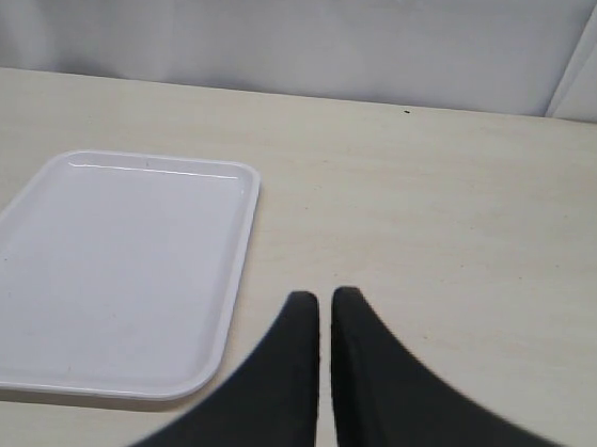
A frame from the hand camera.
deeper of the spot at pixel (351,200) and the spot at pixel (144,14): spot at pixel (144,14)
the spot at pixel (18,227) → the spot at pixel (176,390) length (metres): 0.218
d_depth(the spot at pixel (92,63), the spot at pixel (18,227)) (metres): 0.274
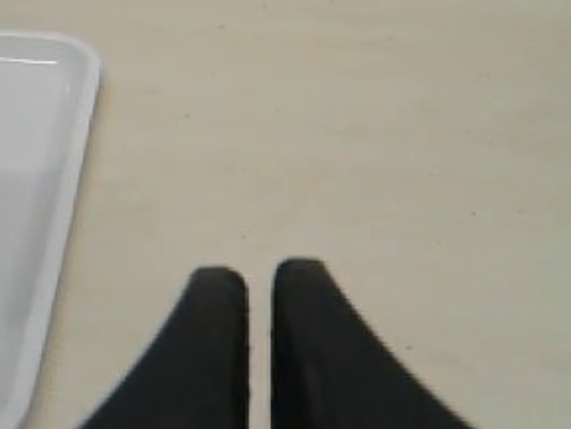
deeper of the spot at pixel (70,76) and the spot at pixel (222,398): spot at pixel (70,76)
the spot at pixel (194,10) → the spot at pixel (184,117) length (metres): 0.110
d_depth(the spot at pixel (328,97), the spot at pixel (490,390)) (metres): 0.135
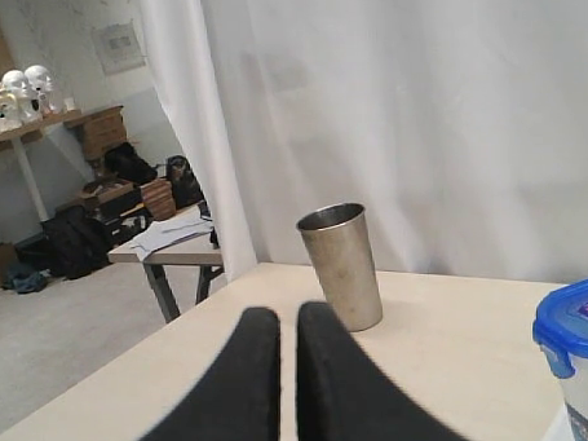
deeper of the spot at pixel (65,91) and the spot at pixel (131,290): spot at pixel (65,91)
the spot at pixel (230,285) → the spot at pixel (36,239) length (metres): 3.833
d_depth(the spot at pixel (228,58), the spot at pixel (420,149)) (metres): 0.137
